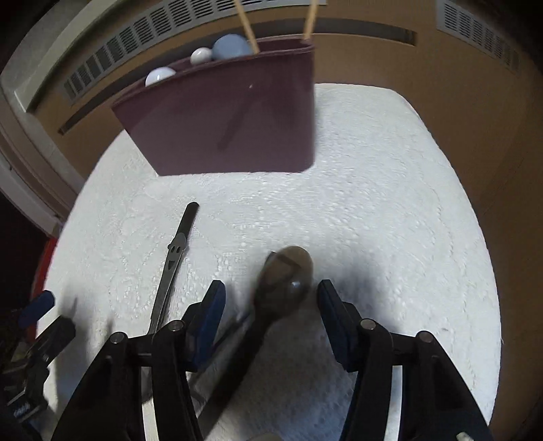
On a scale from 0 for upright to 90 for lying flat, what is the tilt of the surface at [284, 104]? About 0 degrees.
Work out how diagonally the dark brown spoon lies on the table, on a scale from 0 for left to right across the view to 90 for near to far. About 65 degrees.
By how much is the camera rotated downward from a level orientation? About 56 degrees.
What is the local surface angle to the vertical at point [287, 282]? About 88 degrees.
